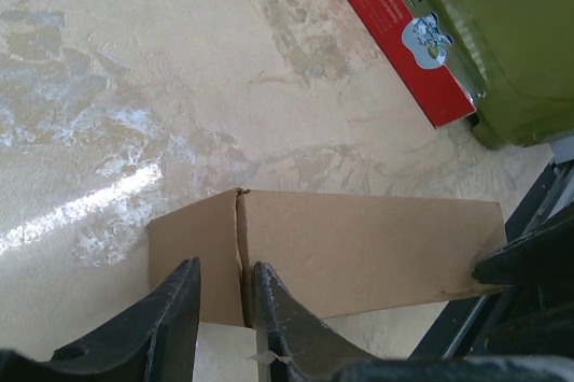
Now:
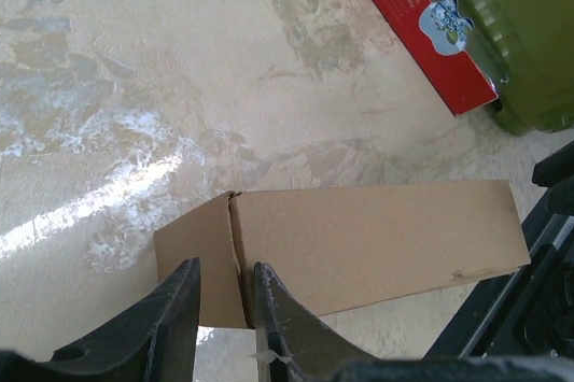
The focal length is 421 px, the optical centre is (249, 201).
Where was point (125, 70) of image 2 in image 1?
[118, 67]
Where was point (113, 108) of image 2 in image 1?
[105, 103]
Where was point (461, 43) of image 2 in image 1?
[441, 58]
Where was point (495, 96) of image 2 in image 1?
[473, 109]
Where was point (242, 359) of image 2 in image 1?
[229, 359]
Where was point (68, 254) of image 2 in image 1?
[56, 246]
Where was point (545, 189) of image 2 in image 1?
[519, 202]
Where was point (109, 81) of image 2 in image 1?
[102, 76]
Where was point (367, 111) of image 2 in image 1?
[353, 119]
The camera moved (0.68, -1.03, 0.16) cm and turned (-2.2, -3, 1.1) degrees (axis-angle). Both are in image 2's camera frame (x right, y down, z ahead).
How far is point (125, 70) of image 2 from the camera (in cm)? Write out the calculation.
In image 1: (118, 67)
Lens distortion: small
Corrected for the turn = (118, 67) rotated by (2.2, 3, -1.1) degrees = (138, 53)
Disparity in y = 53 - 70 = -17 px
Pixels from centre = 53 - 201 = -148 px
Depth = (focal length * move down - pixels from centre * move ahead) / disparity = (421 * (-1.03) - (-148) * 0.16) / (-17) = (-433.63 - (-23.68)) / (-17) = -409.95 / (-17) = 24.1 cm
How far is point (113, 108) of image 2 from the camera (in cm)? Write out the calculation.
In image 1: (105, 103)
Lens distortion: small
Corrected for the turn = (105, 103) rotated by (2.2, 3, -1.1) degrees = (126, 90)
Disparity in y = 90 - 108 = -18 px
Pixels from centre = 90 - 201 = -111 px
Depth = (focal length * move down - pixels from centre * move ahead) / disparity = (421 * (-1.03) - (-111) * 0.16) / (-18) = (-433.63 - (-17.76)) / (-18) = -415.87 / (-18) = 23.1 cm
